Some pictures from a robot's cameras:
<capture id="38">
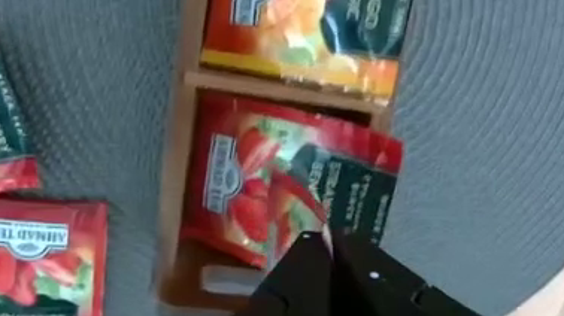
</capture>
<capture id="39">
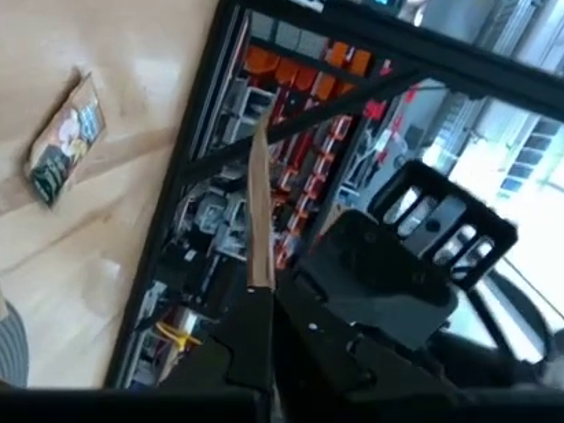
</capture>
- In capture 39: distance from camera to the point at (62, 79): 24.1 cm.
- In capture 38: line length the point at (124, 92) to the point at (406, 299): 16.5 cm.
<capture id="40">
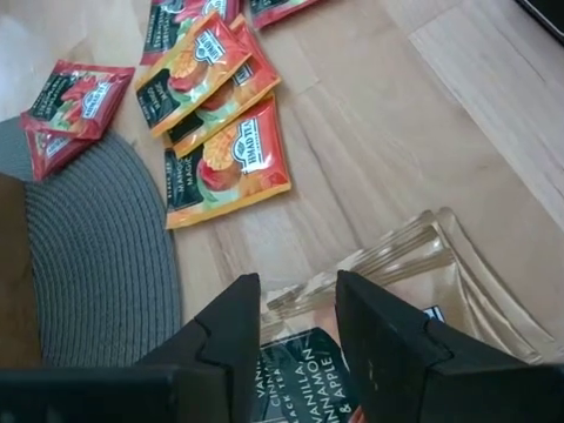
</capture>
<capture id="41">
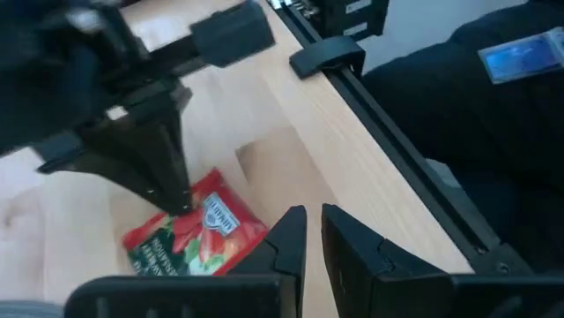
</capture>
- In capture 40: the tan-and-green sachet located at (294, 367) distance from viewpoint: 16.5 cm.
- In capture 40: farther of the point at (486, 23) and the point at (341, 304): The point at (486, 23).
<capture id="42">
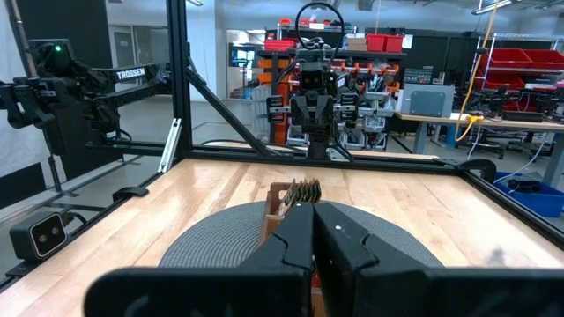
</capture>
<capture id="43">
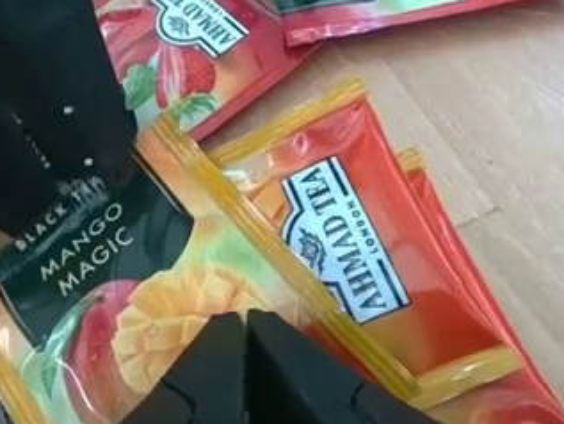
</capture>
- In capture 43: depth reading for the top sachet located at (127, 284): 11.7 cm.
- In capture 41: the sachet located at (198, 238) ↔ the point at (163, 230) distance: 2.6 cm.
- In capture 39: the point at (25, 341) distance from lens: 31.8 cm.
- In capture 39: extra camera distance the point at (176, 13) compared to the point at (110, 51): 8.8 cm.
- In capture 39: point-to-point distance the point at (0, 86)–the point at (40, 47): 3.2 cm.
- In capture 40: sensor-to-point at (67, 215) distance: 25.7 cm.
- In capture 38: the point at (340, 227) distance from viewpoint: 17.3 cm.
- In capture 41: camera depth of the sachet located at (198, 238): 17.9 cm.
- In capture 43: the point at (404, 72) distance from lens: 15.1 cm.
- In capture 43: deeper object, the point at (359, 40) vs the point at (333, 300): The point at (359, 40).
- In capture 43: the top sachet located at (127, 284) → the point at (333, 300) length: 4.2 cm.
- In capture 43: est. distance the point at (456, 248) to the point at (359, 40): 6.5 cm.
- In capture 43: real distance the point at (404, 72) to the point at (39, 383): 11.3 cm.
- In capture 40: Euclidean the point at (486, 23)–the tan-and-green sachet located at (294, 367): 18.1 cm.
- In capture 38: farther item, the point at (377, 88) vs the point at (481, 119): The point at (481, 119).
